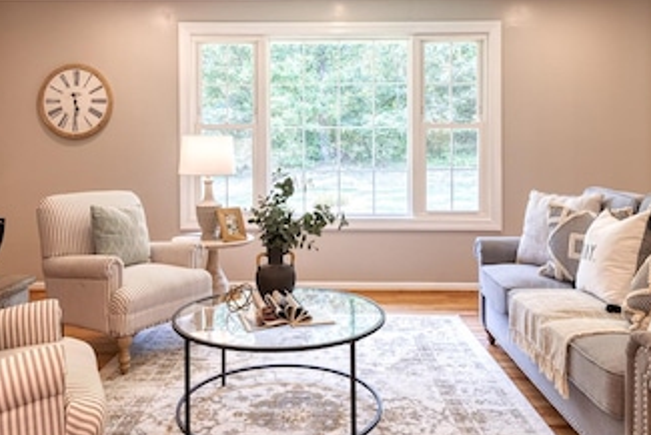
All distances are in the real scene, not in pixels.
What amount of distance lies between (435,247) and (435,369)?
1782 millimetres

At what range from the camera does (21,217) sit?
15.0 ft

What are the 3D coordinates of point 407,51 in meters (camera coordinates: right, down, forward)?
(0.65, -1.36, 4.65)

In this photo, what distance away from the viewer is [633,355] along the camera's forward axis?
186 centimetres

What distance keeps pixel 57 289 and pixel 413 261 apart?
2.72 m

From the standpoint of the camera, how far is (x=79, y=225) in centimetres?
341

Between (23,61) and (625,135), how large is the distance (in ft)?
15.8

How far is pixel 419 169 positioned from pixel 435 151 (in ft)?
0.66

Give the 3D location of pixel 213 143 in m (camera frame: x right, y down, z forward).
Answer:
(-0.75, -0.50, 3.81)

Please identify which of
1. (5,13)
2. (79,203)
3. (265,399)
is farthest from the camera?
(5,13)

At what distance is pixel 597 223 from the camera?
289 cm

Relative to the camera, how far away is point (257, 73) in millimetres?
4596

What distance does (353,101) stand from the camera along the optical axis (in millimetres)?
4718

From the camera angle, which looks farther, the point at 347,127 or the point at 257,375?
the point at 347,127

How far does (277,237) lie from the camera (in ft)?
8.64

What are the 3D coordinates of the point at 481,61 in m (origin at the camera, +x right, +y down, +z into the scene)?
(1.25, -1.28, 4.68)

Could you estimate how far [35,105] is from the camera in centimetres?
447

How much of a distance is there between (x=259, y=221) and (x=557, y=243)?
1.56 meters

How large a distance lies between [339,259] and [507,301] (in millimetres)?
1935

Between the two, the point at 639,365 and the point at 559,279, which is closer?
the point at 639,365

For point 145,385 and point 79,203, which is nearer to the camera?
point 145,385

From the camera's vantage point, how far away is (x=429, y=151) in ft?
15.7

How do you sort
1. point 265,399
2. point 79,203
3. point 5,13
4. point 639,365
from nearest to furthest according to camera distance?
point 639,365, point 265,399, point 79,203, point 5,13
